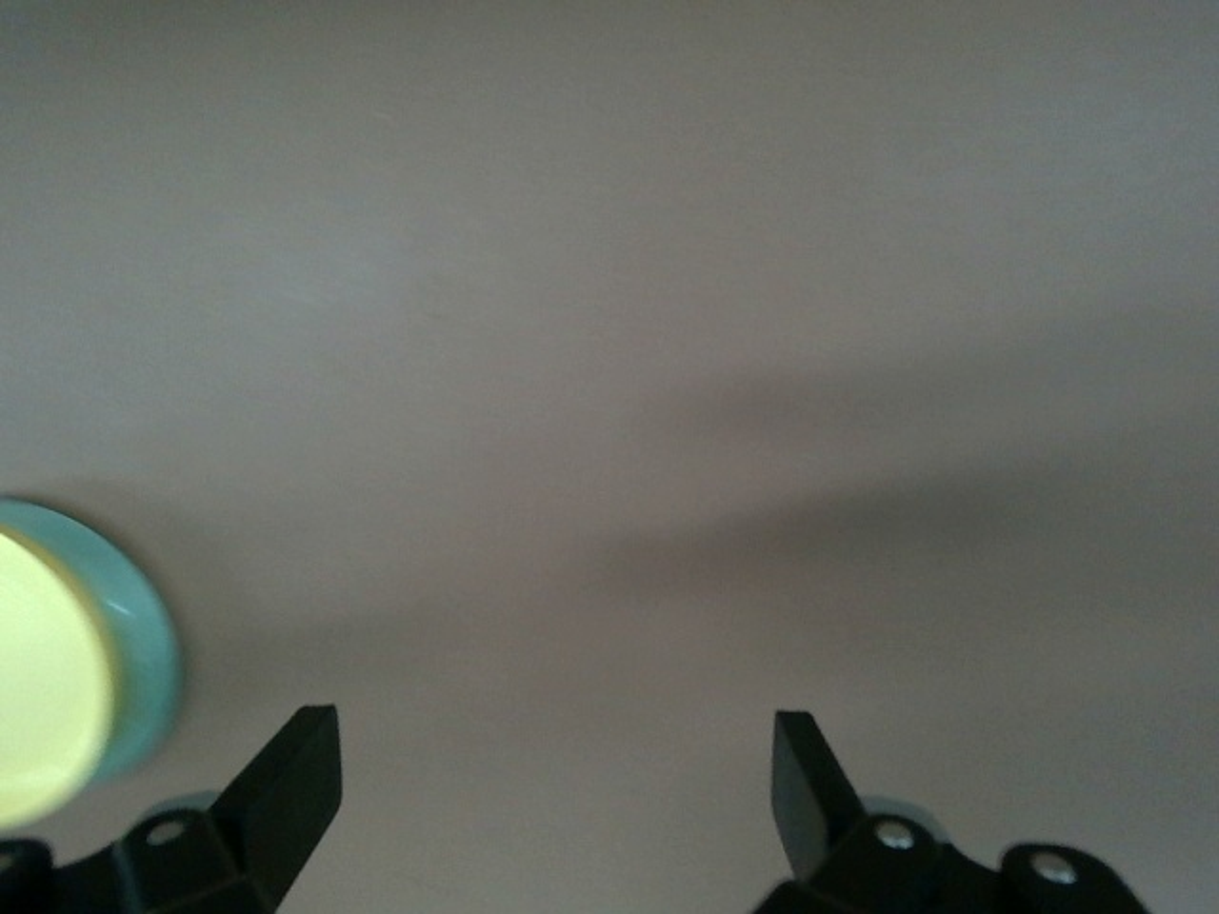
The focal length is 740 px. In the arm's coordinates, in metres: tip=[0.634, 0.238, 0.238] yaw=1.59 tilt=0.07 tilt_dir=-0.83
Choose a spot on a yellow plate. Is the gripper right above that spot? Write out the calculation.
Yellow plate: pixel (58, 671)
Spot straight below the gripper: (614, 497)
Error right in the image ≈ -0.289 m
Error up in the image ≈ -0.082 m
Image right, in the arm's axes = (cos(yaw), sin(yaw)) = (cos(1.59), sin(1.59)) = (-0.019, 1.000)
Image up, in the arm's axes = (-sin(yaw), cos(yaw)) = (-1.000, -0.019)
Move = error right * image right + error up * image up = -0.289 * (-0.019, 1.000) + (-0.082) * (-1.000, -0.019) = (0.087, -0.287) m
New position = tip + move = (0.634, 0.238) + (0.087, -0.287) = (0.721, -0.049) m
Distance to move = sqrt(0.087^2 + (-0.287)^2) = 0.300 m
Lined up (within 0.02 m)? 0.300 >= 0.02, so no
